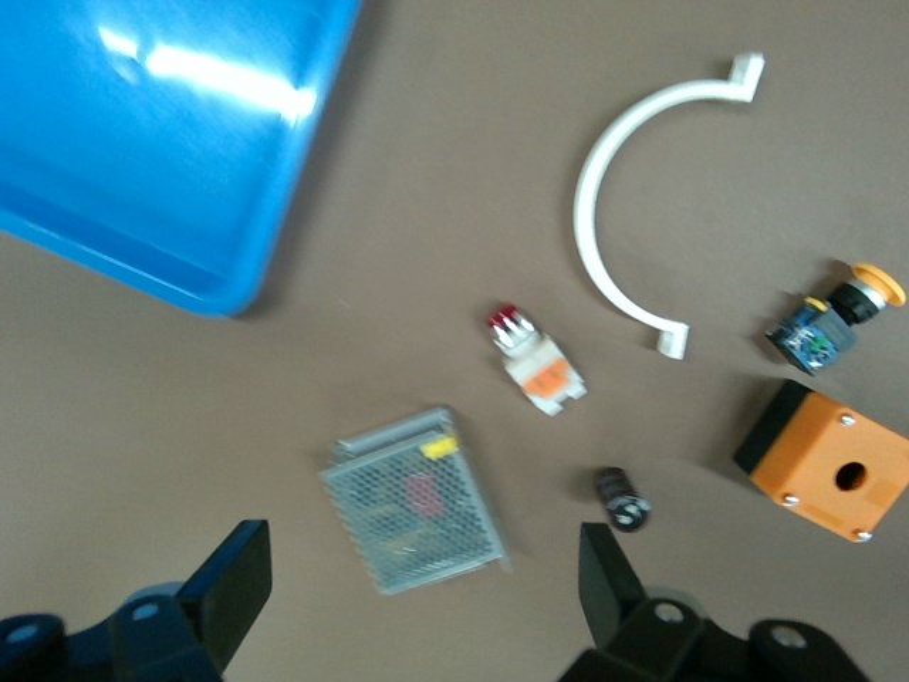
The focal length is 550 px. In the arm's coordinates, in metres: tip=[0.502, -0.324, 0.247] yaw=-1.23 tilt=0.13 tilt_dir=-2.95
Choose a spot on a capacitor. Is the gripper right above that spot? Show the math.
Capacitor: at (627, 507)
Spot straight below the gripper: (451, 359)
Offset right in the image ≈ 0.122 m
Offset up in the image ≈ -0.098 m
Image right, in the arm's axes = (cos(yaw), sin(yaw)) = (cos(-1.23), sin(-1.23)) = (0.334, -0.942)
Image up, in the arm's axes = (-sin(yaw), cos(yaw)) = (0.942, 0.334)
Move = offset right · image right + offset up · image up = 0.122 · (0.334, -0.942) + (-0.098) · (0.942, 0.334) = (-0.052, -0.148) m
New position = tip + move = (0.502, -0.324) + (-0.052, -0.148) = (0.450, -0.472) m
Length of the move = √((-0.052)² + (-0.148)²) = 0.157 m
Lined up (within 0.02 m)? 0.157 ≥ 0.02, so no
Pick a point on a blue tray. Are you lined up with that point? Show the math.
Blue tray: at (159, 120)
Spot straight below the gripper: (451, 359)
Offset right in the image ≈ -0.196 m
Offset up in the image ≈ 0.172 m
Image right, in the arm's axes = (cos(yaw), sin(yaw)) = (cos(-1.23), sin(-1.23)) = (0.334, -0.942)
Image up, in the arm's axes = (-sin(yaw), cos(yaw)) = (0.942, 0.334)
Move = offset right · image right + offset up · image up = -0.196 · (0.334, -0.942) + 0.172 · (0.942, 0.334) = (0.097, 0.242) m
New position = tip + move = (0.502, -0.324) + (0.097, 0.242) = (0.599, -0.082) m
Length of the move = √(0.097² + 0.242²) = 0.261 m
Lined up (within 0.02 m)? 0.261 ≥ 0.02, so no
